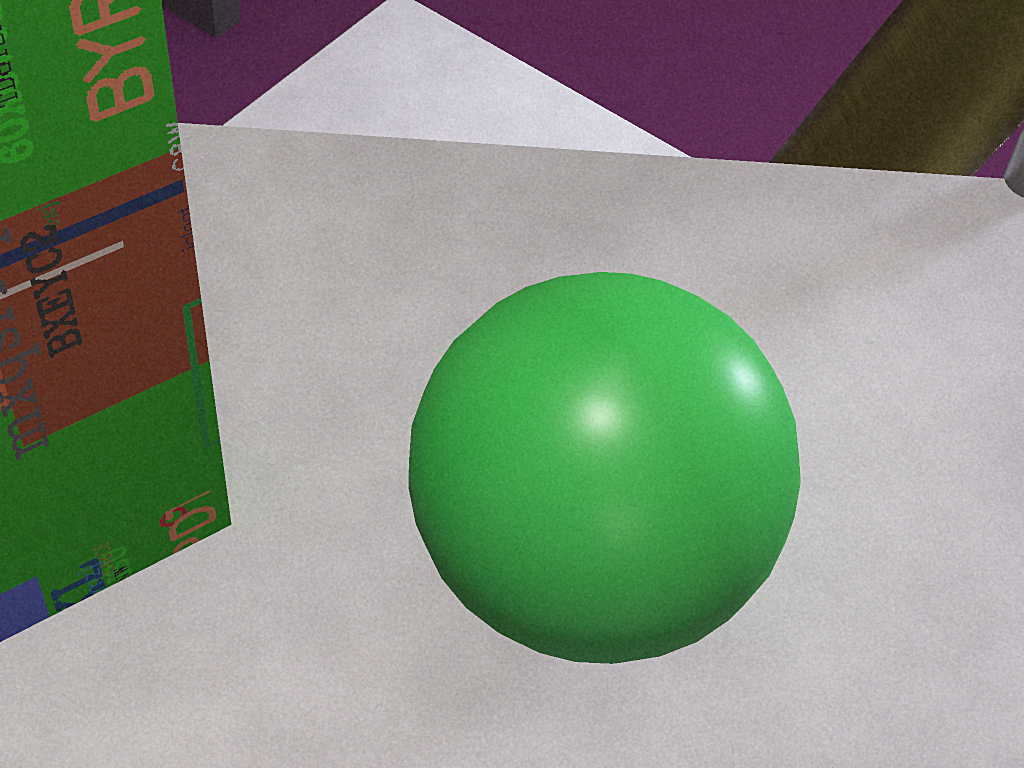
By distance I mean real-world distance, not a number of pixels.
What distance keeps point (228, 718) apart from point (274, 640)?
1.8cm

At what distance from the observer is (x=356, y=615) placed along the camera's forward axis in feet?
1.094

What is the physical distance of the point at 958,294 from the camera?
0.394m

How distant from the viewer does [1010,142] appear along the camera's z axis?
2.102m

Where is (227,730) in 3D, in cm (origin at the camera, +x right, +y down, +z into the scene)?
(-5.4, 6.5, 31.7)

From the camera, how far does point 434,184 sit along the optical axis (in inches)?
15.97

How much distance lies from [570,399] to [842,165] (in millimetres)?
272

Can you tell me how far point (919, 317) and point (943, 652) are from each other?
0.087 metres

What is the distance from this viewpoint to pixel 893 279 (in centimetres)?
39.6

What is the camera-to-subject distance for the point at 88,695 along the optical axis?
31.9 centimetres

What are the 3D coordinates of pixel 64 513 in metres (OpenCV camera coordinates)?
(-0.082, 0.024, 0.307)

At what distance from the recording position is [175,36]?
2128mm

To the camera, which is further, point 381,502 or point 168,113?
point 381,502

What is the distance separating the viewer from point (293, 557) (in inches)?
13.41

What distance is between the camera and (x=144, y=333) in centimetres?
28.4

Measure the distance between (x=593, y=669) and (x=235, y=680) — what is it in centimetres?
6.9

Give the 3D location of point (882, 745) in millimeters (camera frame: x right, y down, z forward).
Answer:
(71, 69, 323)

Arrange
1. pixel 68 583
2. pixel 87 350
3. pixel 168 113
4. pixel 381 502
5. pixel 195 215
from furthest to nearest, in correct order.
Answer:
pixel 195 215 → pixel 381 502 → pixel 68 583 → pixel 87 350 → pixel 168 113

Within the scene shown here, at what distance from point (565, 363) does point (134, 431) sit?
0.080 m

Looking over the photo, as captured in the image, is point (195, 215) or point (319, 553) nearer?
point (319, 553)

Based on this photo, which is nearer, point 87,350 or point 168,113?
point 168,113

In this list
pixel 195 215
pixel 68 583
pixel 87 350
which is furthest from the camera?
pixel 195 215

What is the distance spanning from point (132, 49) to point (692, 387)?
0.107m
